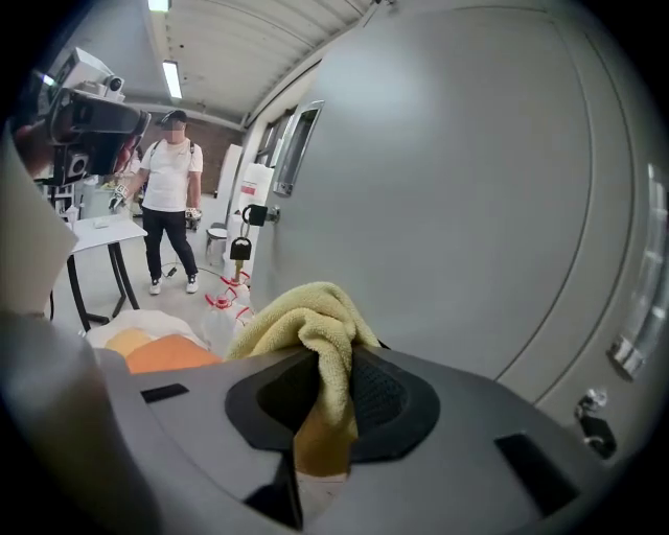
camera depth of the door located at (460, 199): 6.3 cm
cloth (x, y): (308, 332)
